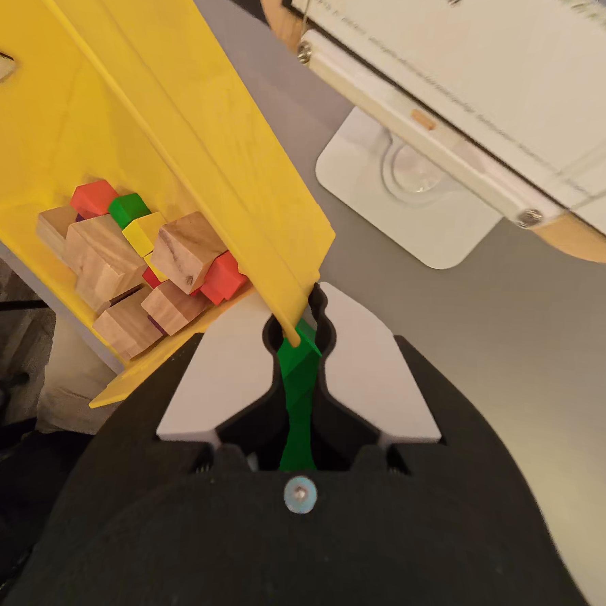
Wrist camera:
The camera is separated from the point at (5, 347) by 59 inches.
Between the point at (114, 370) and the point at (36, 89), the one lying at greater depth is the point at (114, 370).
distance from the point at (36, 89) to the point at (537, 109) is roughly 12 inches
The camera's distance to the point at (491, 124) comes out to 7 inches.
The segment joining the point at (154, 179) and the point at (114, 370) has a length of 16 inches.
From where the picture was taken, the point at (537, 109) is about 6 inches away.
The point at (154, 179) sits 8 inches from the camera.
